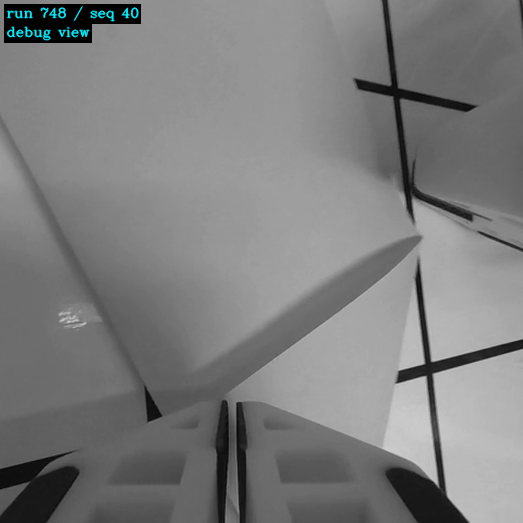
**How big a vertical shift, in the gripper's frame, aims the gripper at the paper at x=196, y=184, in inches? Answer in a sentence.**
Moving 1.6 inches up aligns it.

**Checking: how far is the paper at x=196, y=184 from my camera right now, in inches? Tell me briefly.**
Depth: 4.4 inches.

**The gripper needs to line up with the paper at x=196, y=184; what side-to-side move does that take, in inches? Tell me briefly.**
Looks like 0.4 inches left.

